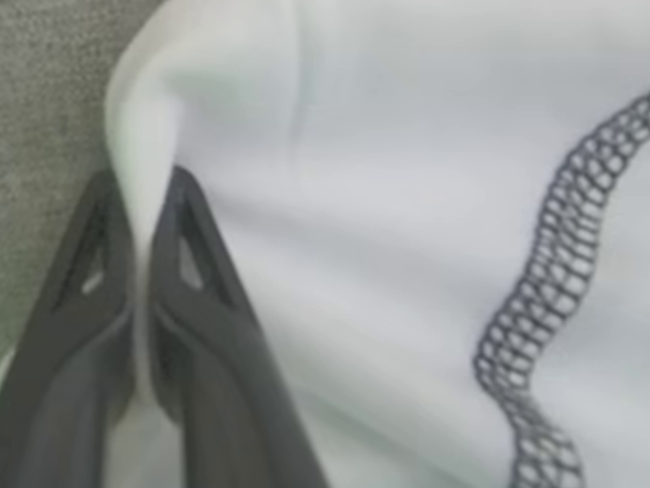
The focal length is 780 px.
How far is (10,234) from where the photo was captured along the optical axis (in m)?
0.099

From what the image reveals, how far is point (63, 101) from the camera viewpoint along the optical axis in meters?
0.101

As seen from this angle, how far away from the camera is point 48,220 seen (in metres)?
0.100

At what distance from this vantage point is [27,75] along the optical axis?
10.0cm

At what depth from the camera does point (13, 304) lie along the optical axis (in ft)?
0.324

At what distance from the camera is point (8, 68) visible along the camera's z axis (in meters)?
0.099

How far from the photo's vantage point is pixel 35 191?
3.92 inches

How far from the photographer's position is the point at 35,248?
0.326 ft
